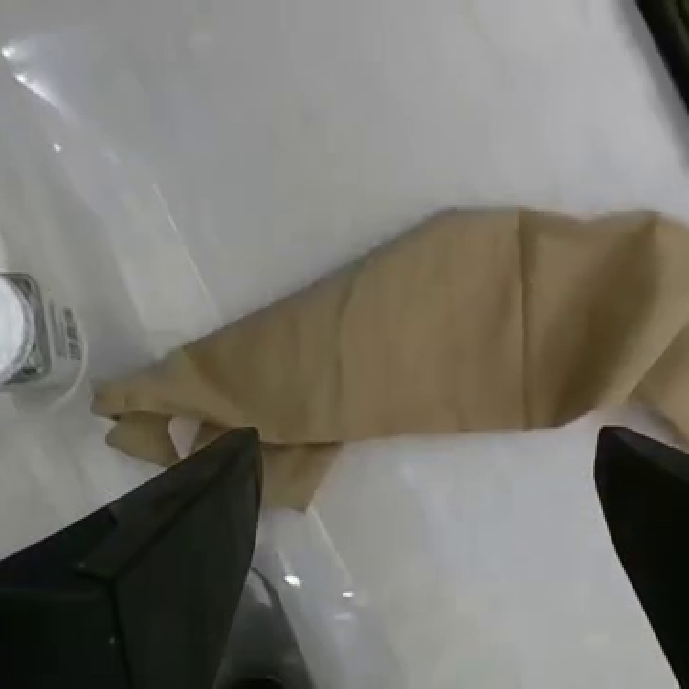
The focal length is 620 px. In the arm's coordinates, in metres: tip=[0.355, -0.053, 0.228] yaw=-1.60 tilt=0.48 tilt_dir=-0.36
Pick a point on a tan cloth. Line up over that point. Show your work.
Tan cloth: pixel (521, 345)
Where the gripper would land: (324, 421)
Error right in the picture ≈ 0.111 m
Error up in the picture ≈ 0.042 m
Picture right, in the arm's axes = (cos(yaw), sin(yaw)) = (cos(-1.60), sin(-1.60)) = (-0.029, -1.000)
Picture up, in the arm's axes = (-sin(yaw), cos(yaw)) = (1.000, -0.029)
Move = error right × picture right + error up × picture up = 0.111 × (-0.029, -1.000) + 0.042 × (1.000, -0.029) = (0.039, -0.112) m
Goal = tip + move = (0.355, -0.053) + (0.039, -0.112) = (0.394, -0.165) m
Distance to move = √(0.039² + (-0.112)²) = 0.119 m
Lined up already (within 0.02 m)? 0.119 ≥ 0.02, so no
